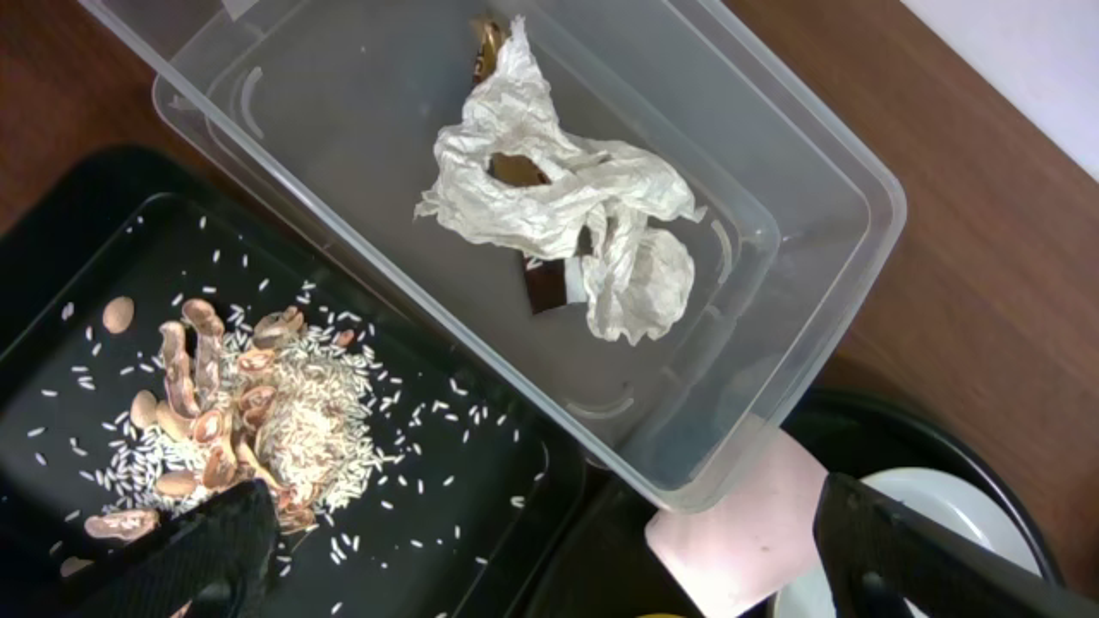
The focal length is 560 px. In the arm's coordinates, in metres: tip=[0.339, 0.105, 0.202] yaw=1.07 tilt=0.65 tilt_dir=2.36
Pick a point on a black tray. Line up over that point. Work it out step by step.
Black tray: pixel (109, 242)
Going straight down, the gripper lands at: (465, 435)
Offset right in the image ≈ -0.178 m
Offset up in the image ≈ 0.093 m
Image right, in the arm's axes = (cos(yaw), sin(yaw)) = (cos(1.07), sin(1.07)) = (0.480, 0.877)
Image up, in the arm's axes = (-sin(yaw), cos(yaw)) = (-0.877, 0.480)
Move = offset right × image right + offset up × image up = -0.178 × (0.480, 0.877) + 0.093 × (-0.877, 0.480) = (-0.167, -0.111) m
Target = tip + move = (0.339, 0.105) + (-0.167, -0.111) = (0.172, -0.006) m
Length of the move = √((-0.167)² + (-0.111)²) = 0.201 m
Lined up to begin with (within 0.02 m)? 0.201 ≥ 0.02, so no
